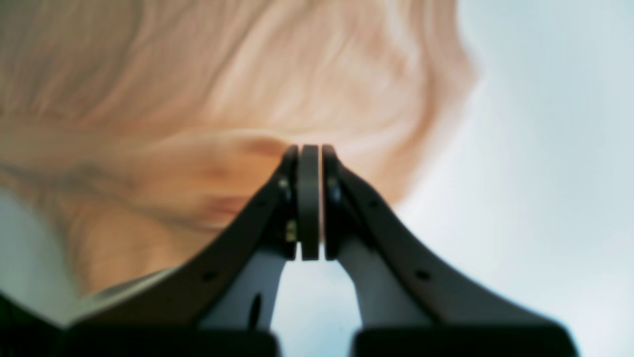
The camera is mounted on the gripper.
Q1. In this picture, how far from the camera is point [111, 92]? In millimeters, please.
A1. About 238 millimeters.

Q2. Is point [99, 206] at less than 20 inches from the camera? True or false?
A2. True.

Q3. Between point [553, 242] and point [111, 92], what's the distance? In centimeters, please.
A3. About 35.3 centimeters.

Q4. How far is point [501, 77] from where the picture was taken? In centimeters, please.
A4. About 18.0 centimeters.

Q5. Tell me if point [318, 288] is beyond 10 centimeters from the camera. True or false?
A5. True.

